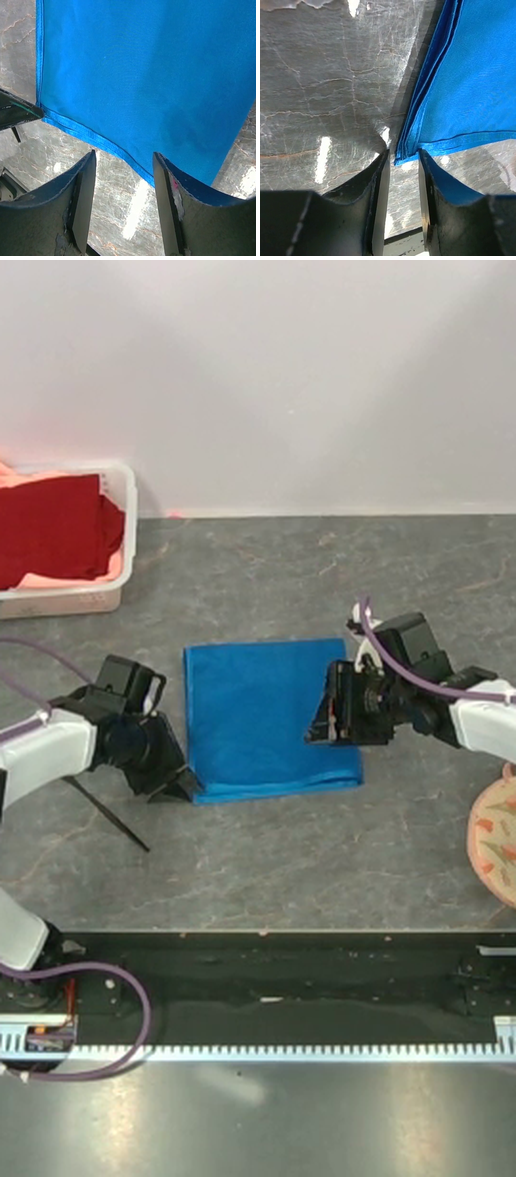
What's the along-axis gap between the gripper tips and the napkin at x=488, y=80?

Along the tool axis, the napkin at x=488, y=80 sits beyond the tool tip by 3.9 cm.

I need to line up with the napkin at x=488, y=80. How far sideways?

Relative to the jaws, the side-to-side position of the napkin at x=488, y=80 is 6.0 cm to the right.

